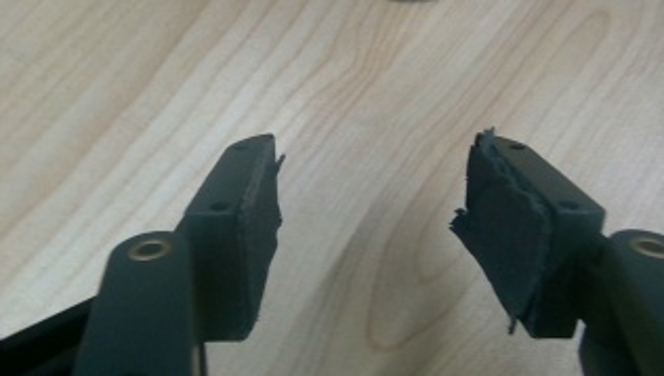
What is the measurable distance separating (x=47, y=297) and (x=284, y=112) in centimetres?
9.2

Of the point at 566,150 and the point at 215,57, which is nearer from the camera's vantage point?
the point at 566,150

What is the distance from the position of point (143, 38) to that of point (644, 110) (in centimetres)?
16.8

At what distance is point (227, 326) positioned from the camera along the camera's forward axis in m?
0.082

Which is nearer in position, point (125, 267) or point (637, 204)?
point (125, 267)

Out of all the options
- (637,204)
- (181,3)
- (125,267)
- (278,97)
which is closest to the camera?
(125,267)

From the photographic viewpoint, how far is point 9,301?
0.142 m

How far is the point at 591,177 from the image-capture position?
0.126 metres

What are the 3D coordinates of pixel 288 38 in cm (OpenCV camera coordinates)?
(-1.5, -5.2, 15.8)

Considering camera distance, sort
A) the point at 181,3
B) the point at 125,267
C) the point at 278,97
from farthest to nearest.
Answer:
the point at 181,3 > the point at 278,97 > the point at 125,267

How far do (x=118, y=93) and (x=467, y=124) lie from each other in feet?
0.391

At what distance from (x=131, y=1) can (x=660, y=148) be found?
0.187m

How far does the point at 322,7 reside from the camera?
160mm

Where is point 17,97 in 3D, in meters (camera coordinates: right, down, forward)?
(-0.114, -0.033, 0.168)

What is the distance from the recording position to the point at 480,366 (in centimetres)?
11.6

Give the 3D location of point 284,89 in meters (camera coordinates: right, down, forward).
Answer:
(-0.016, -0.033, 0.151)

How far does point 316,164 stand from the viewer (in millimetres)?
140

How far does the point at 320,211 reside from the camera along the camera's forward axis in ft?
0.444

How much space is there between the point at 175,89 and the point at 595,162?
13.5 centimetres

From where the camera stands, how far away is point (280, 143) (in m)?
0.145

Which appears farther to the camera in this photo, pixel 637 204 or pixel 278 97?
pixel 278 97

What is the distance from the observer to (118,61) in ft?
0.545

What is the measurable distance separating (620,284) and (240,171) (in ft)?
0.224
